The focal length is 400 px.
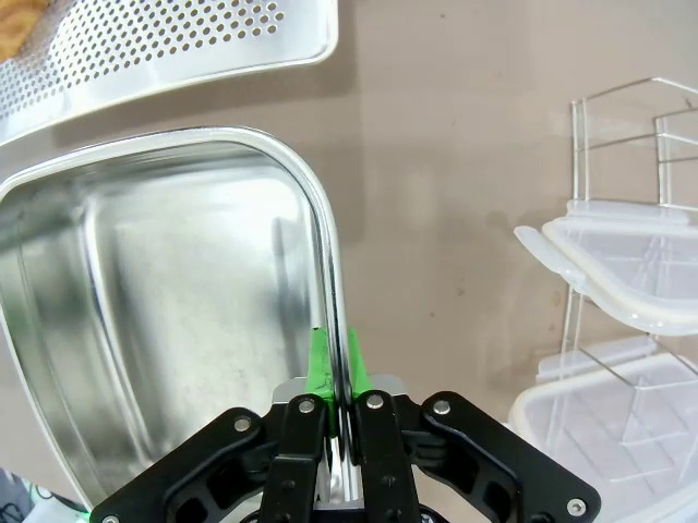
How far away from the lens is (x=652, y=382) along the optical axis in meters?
0.255

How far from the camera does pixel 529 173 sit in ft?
0.867

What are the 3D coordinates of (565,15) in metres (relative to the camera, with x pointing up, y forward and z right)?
(0.203, 0.236, 0.173)

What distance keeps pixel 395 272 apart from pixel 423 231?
3.6 centimetres

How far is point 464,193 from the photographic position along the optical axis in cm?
27.2

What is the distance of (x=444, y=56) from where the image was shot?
0.255 m

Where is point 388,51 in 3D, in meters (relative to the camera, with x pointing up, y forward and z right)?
(0.159, 0.258, 0.029)

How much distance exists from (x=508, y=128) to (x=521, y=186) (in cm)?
4.4

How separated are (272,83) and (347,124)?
2.61 inches

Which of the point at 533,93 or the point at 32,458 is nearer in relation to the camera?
the point at 533,93

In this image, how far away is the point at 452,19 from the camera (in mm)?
248

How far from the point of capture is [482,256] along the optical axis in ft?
0.914

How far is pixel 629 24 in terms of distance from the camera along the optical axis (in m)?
0.228

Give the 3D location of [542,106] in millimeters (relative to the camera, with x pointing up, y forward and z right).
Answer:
(122, 254, 144)

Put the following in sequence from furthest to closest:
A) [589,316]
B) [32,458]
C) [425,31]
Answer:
1. [32,458]
2. [589,316]
3. [425,31]

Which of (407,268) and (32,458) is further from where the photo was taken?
(32,458)

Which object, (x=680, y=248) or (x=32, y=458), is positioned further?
(x=32, y=458)

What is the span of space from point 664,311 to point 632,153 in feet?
0.635

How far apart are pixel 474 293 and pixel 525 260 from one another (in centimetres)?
4.6

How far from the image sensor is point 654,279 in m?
0.264

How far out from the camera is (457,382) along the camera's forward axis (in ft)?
0.976

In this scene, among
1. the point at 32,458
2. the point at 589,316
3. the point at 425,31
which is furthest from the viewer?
the point at 32,458

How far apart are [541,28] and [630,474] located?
0.322 m
